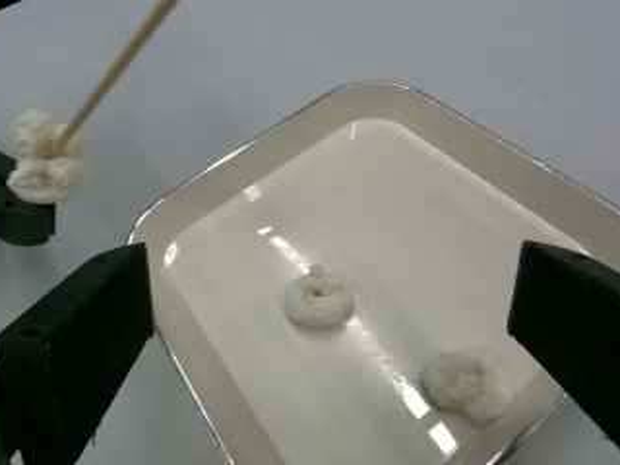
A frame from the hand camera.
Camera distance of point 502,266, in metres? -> Approximately 0.159 metres
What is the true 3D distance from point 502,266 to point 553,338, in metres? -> Approximately 0.081 metres
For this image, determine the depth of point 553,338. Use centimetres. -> Approximately 8.2 centimetres
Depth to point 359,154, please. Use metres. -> Approximately 0.202 metres
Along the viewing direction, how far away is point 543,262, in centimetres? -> Approximately 8.3 centimetres
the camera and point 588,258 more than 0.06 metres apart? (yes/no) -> Yes
